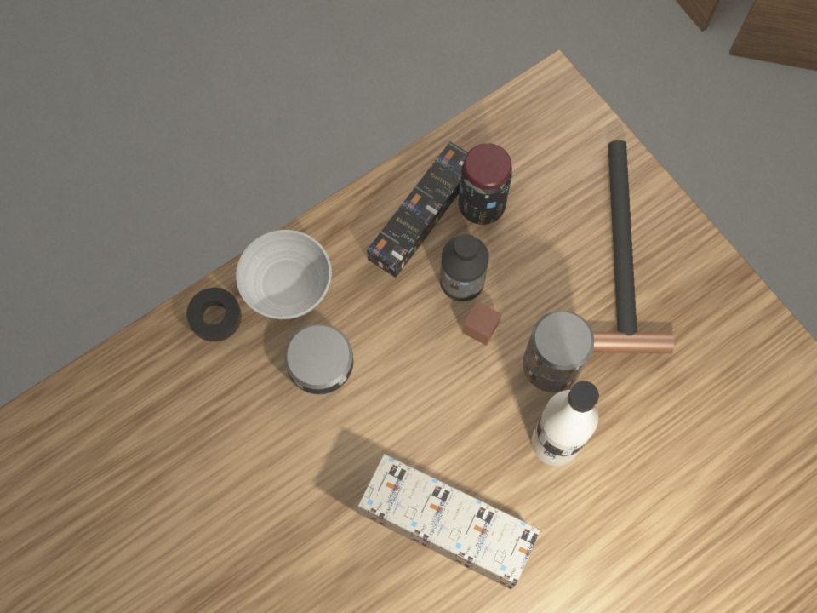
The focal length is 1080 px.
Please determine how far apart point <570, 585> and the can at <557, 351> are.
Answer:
About 0.28 m
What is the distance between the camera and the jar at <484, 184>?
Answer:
About 1.32 m
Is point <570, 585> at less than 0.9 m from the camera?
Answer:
No
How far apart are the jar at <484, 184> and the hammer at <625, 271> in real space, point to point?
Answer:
About 0.22 m
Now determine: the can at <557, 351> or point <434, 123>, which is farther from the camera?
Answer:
Point <434, 123>
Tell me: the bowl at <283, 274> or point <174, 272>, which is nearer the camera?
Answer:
The bowl at <283, 274>
